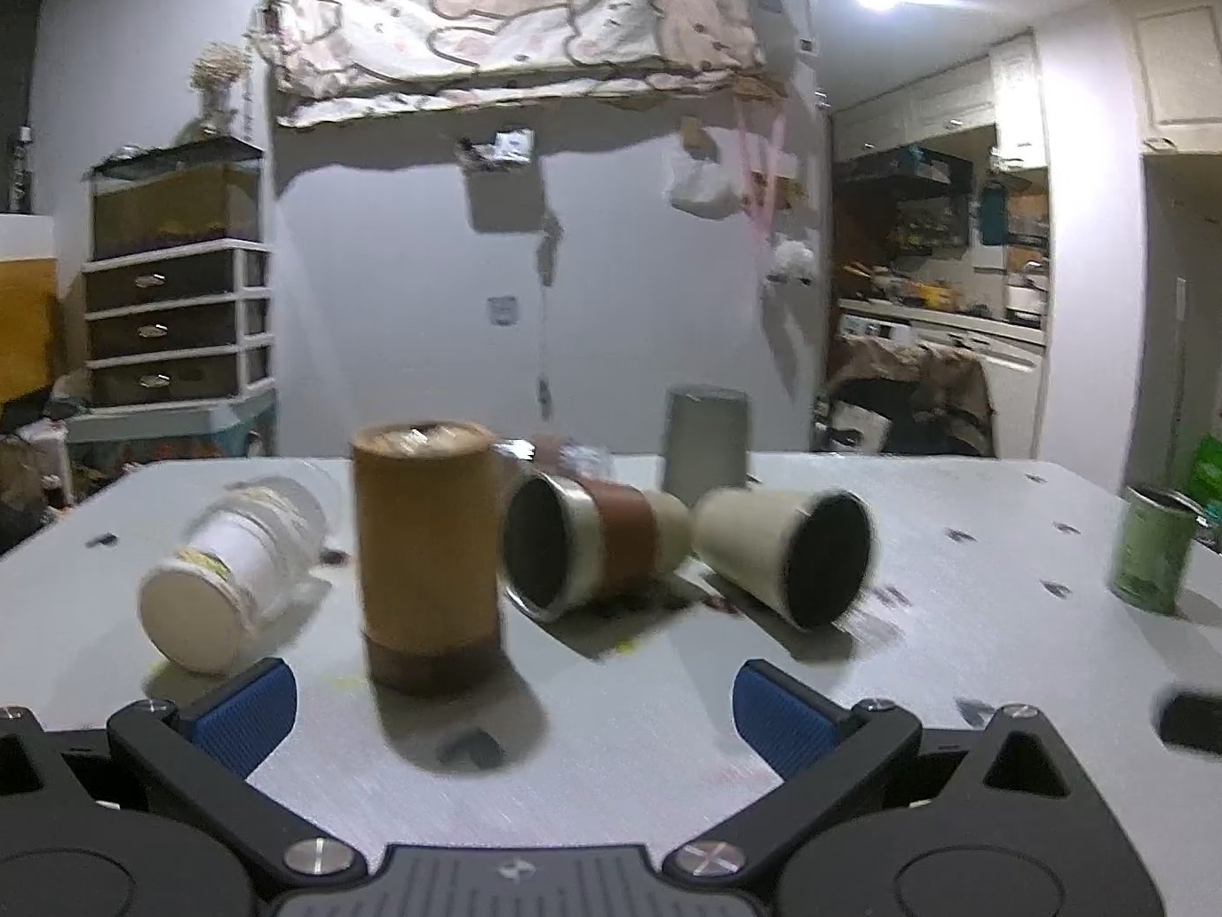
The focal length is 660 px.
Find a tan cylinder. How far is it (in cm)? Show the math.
Location: (425, 555)
Edges: (424, 424), (438, 695)
Apparent size = √((438 - 424)² + (695 - 424)²) = 271 px
Real size ≈ 12.9 cm
Distance from the camera = focal length · real size / apparent size = 660 · 12.9 / 271 = 31.4 cm
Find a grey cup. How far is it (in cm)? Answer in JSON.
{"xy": [705, 440], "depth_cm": 45.4}
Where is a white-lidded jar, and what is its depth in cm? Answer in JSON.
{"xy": [233, 573], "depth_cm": 31.6}
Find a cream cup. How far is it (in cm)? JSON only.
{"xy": [792, 551], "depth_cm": 34.0}
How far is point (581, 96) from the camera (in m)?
1.07
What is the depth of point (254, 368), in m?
1.17
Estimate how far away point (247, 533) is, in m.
0.35
